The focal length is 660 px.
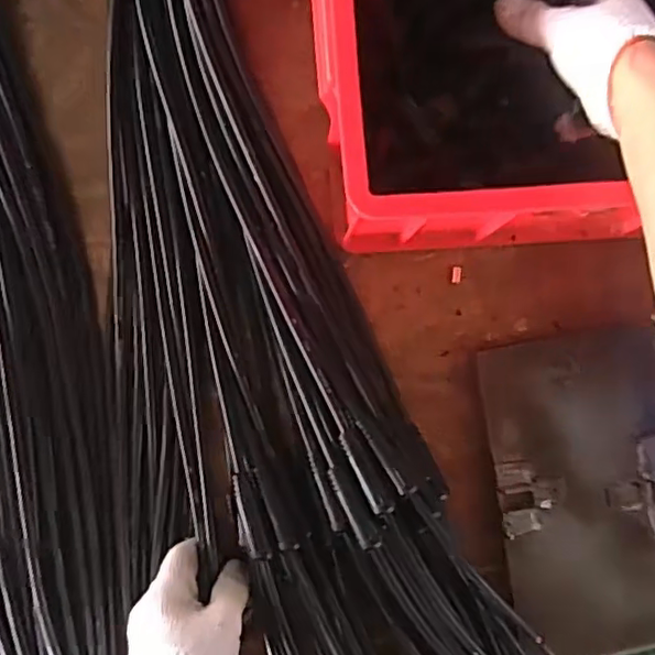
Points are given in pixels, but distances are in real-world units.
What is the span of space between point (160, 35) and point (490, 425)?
0.42m

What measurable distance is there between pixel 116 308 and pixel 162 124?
15.3 centimetres

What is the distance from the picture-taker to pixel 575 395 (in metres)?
0.60

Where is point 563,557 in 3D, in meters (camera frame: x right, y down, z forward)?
(0.215, 0.213, 0.565)

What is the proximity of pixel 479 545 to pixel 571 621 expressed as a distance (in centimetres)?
10.8

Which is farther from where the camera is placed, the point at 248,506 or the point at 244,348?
the point at 244,348

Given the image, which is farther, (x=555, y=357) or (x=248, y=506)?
(x=555, y=357)

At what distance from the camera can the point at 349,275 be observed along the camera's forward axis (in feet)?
1.92

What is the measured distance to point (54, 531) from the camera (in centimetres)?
52.6

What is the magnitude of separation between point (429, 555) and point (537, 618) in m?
0.12

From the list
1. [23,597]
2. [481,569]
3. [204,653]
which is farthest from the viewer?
[481,569]

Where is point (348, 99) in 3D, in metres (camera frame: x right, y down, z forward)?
(0.016, -0.145, 0.461)

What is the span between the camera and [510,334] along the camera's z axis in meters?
0.60

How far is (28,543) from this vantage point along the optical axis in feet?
1.68

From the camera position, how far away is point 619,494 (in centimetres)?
58.6

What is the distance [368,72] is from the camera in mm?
537

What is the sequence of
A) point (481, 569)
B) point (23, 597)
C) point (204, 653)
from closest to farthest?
point (204, 653) → point (23, 597) → point (481, 569)

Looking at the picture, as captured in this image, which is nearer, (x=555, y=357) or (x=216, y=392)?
(x=216, y=392)

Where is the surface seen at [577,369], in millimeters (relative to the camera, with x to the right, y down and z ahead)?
(235, 45, 605)

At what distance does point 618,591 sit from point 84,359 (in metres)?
0.51

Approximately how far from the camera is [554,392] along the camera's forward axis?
59.8 centimetres

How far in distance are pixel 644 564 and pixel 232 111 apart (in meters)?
0.53

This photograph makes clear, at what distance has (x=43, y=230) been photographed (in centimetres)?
55.5
